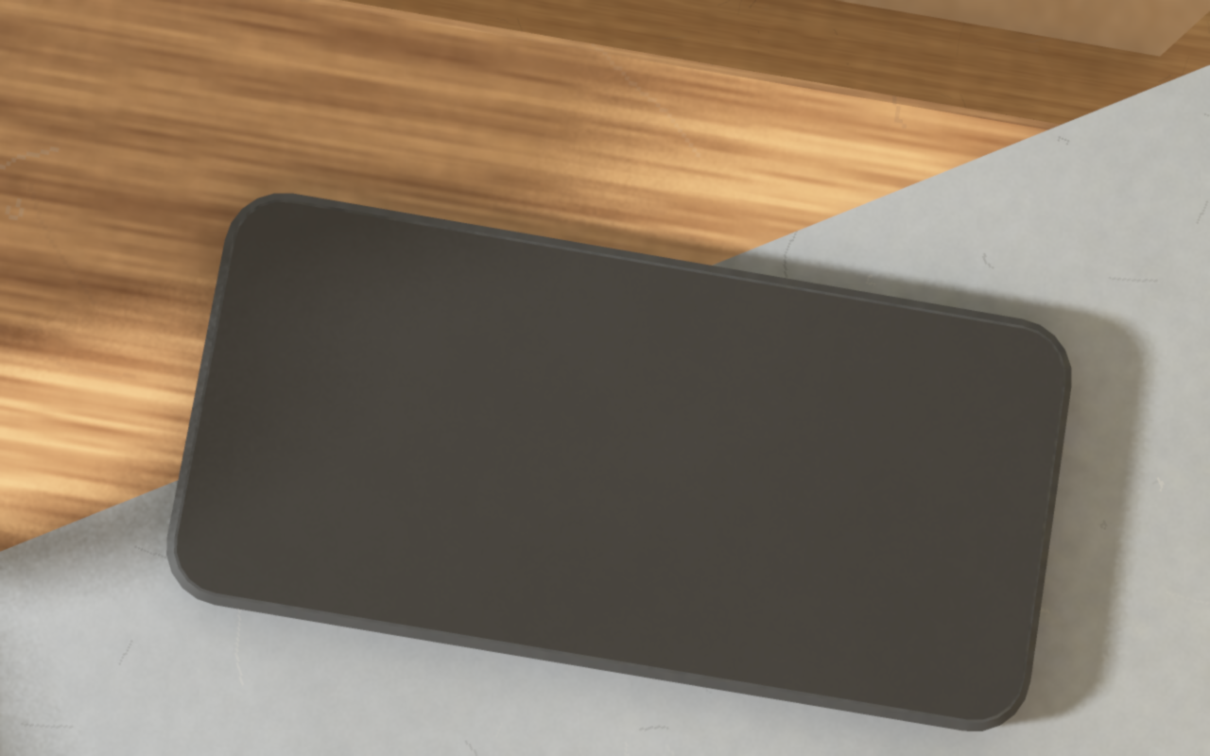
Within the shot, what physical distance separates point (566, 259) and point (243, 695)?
0.093 meters

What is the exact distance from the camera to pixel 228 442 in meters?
0.352

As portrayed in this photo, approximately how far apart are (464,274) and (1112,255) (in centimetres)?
11.5

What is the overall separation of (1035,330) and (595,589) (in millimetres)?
88

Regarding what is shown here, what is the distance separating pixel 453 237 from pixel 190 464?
0.059m

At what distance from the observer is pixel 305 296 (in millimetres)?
356

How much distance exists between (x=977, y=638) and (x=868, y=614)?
19 millimetres

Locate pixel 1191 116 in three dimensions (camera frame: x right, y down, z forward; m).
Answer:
(0.106, -0.047, 0.375)

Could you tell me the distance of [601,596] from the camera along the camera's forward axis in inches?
13.83

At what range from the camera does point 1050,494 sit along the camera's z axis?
35.7 centimetres

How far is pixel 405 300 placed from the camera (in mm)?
356

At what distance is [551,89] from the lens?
37.1cm

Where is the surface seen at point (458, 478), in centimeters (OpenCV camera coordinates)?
(-2.5, 1.7, 35.3)

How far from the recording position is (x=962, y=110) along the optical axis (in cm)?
37.5

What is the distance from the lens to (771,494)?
355mm

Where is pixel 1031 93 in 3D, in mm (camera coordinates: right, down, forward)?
(210, -140, 1025)

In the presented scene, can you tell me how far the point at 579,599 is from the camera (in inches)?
13.83

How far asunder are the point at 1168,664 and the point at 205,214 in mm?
186
